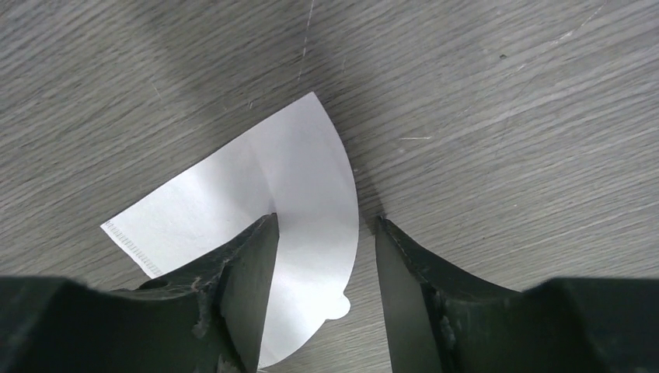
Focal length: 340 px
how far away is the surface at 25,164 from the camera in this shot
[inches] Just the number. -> 6
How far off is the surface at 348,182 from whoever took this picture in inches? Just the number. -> 6
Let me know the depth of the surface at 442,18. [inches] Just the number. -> 5
